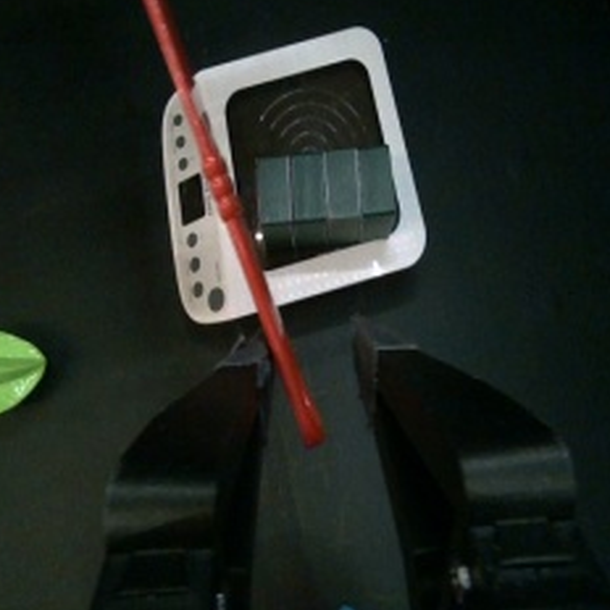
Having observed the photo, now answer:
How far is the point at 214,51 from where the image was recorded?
14.01 inches

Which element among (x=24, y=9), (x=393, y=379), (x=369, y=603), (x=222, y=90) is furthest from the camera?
(x=24, y=9)

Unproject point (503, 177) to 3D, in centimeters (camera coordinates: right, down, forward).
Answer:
(16.0, -7.7, 33.4)

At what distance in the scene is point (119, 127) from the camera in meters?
0.343

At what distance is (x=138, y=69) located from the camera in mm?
354

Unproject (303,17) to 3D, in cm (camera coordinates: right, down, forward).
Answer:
(-0.1, -19.2, 36.2)

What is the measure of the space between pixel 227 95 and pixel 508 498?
29.1 centimetres

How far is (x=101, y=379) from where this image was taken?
0.984 feet

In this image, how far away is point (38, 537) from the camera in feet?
0.914

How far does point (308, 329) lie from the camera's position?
1.011 ft

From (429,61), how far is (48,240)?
1.103 ft

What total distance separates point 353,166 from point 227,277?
4.04 inches

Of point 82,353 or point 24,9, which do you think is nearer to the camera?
point 82,353

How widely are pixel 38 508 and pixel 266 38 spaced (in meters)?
0.329

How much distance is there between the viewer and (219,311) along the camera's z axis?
28.5cm

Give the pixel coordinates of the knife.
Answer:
(209,169)

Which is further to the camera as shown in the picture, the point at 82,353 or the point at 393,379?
the point at 82,353

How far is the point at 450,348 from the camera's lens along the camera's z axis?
306 millimetres
